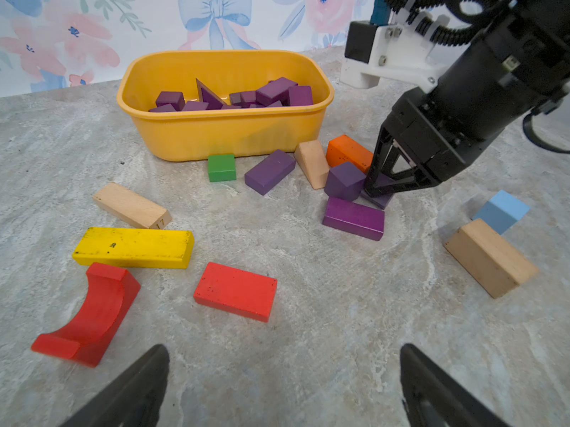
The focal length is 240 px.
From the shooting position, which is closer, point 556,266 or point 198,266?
point 198,266

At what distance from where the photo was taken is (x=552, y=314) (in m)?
0.207

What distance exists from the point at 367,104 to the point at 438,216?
0.236m

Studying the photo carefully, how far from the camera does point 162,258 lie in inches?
7.87

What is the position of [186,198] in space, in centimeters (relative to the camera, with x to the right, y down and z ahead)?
(-10.7, -1.5, 26.0)

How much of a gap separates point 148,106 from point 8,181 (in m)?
0.166

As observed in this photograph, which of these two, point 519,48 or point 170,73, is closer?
point 519,48

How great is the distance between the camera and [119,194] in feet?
0.783

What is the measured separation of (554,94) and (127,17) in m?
0.551

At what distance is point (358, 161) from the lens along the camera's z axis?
0.272m

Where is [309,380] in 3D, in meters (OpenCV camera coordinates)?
(0.017, 0.110, 0.166)

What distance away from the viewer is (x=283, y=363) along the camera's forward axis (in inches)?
6.76

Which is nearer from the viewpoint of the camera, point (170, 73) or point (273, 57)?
point (170, 73)

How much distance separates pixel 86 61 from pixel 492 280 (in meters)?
0.630

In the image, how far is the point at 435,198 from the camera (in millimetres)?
285

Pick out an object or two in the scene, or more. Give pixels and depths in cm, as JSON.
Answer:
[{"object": "bar", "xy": [269, 171], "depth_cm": 27.3}, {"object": "green cube", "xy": [221, 168], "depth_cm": 27.3}, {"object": "yellow storage bin", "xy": [230, 128], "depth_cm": 26.5}]

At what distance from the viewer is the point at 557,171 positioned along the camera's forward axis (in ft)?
1.095

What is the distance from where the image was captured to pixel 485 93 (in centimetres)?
14.9
